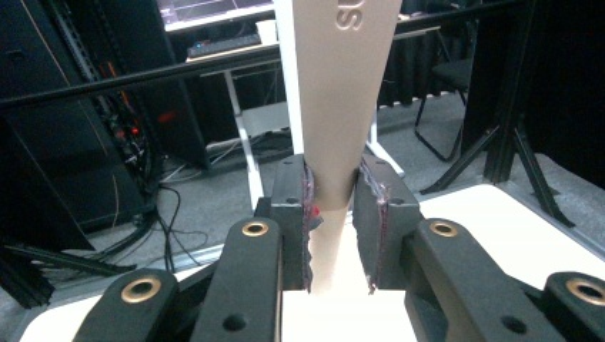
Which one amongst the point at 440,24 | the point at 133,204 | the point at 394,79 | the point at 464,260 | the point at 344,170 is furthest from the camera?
the point at 394,79

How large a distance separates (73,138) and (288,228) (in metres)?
1.435

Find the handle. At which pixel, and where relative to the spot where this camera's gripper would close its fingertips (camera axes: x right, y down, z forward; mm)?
[343, 86], offset (-1, -26, -40)

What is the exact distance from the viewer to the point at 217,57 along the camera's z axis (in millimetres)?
925

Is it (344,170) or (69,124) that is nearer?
(344,170)

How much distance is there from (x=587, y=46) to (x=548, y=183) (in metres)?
0.607

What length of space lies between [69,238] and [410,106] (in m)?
2.213

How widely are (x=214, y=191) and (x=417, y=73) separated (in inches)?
65.13

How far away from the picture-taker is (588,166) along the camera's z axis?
1.261 m

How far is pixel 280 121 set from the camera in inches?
62.96

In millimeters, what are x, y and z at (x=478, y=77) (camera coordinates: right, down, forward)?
(757, -397, 1307)

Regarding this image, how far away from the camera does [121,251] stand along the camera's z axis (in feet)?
4.310

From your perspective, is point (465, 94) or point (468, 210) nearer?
point (468, 210)

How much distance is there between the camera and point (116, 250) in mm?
1295

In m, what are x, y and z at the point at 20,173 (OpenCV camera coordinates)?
(-0.931, 0.009, 1.017)

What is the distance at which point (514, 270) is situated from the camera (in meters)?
0.421

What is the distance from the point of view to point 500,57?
1.259 meters

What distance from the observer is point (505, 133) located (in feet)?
4.416
